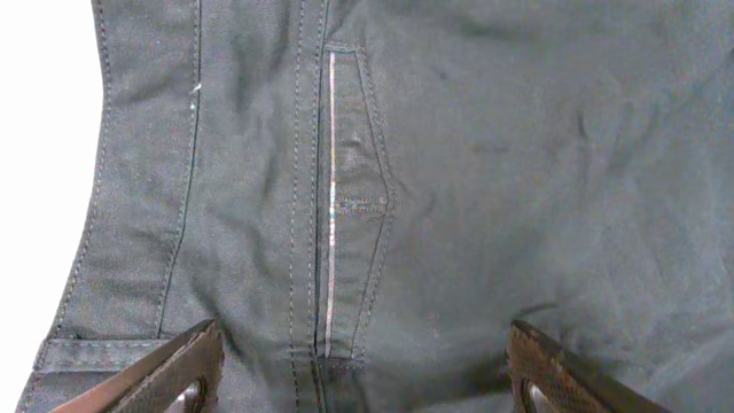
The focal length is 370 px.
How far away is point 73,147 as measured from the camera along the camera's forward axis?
16.2cm

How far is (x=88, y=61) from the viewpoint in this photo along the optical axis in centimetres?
16.7

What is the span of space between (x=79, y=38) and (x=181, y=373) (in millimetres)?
172

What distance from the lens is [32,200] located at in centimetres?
15.8

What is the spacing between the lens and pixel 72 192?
0.16 meters

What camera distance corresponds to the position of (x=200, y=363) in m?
0.08

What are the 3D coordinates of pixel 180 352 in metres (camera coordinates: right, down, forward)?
(-0.038, 0.030, 0.075)

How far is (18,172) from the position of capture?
6.23 inches

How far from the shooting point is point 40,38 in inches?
6.55

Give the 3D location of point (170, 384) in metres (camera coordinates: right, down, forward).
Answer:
(-0.039, 0.035, 0.072)

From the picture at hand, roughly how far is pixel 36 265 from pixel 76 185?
0.120 feet

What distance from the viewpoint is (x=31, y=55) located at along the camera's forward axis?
0.541 ft

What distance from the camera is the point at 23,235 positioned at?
0.510ft

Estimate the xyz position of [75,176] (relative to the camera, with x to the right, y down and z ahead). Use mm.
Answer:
(-128, -14, 161)
